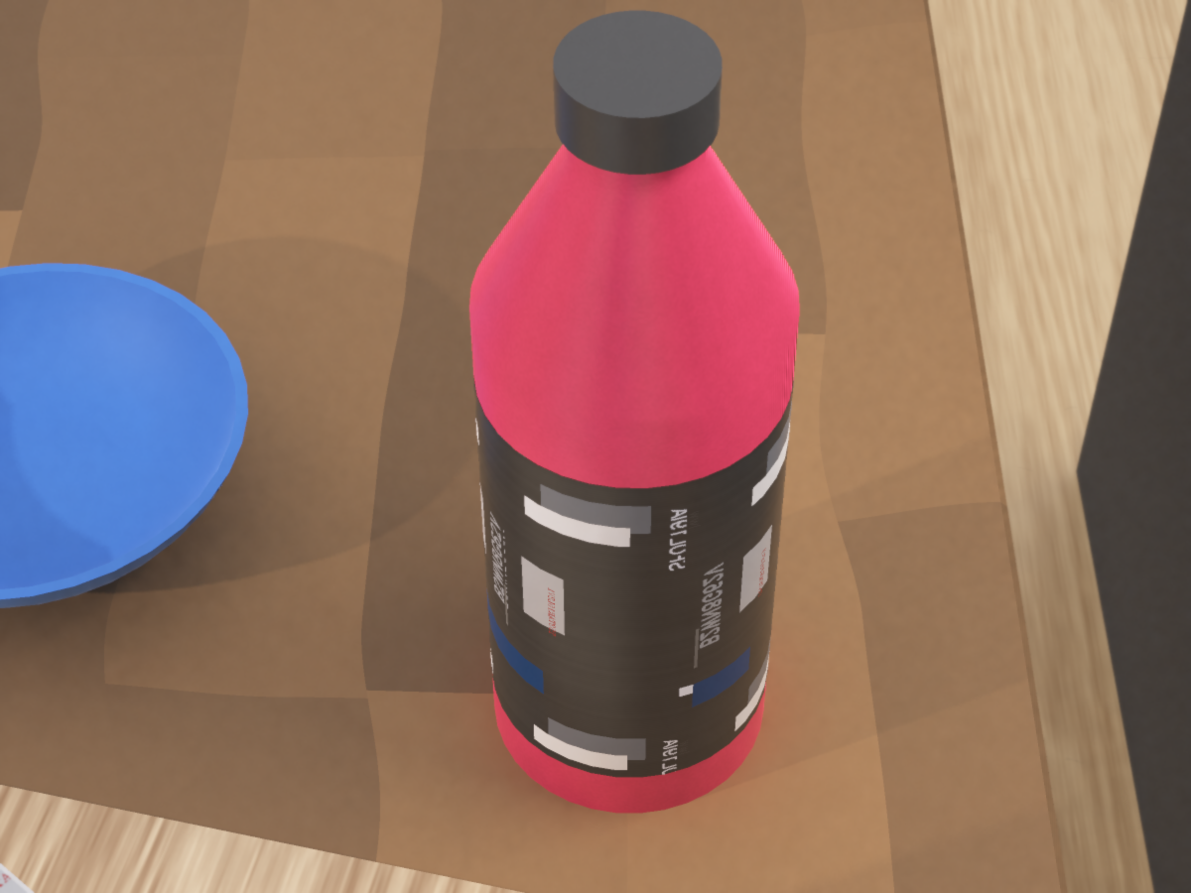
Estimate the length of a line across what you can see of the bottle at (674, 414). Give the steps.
Actual size: about 6.3 cm
Endpoints: (474, 398), (789, 424)
Size in pixels = sqrt((789 - 474)^2 + (424 - 398)^2) = 316 px
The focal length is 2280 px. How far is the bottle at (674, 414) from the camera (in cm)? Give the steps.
Depth = focal length * actual size / size in pixels = 2280 * 6.3 / 316 = 45.5 cm
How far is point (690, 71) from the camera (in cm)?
40.1
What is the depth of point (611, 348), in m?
0.420
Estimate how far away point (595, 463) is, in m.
0.435
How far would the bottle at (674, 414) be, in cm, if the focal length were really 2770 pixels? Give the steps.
Depth = focal length * actual size / size in pixels = 2770 * 6.3 / 316 = 55.2 cm
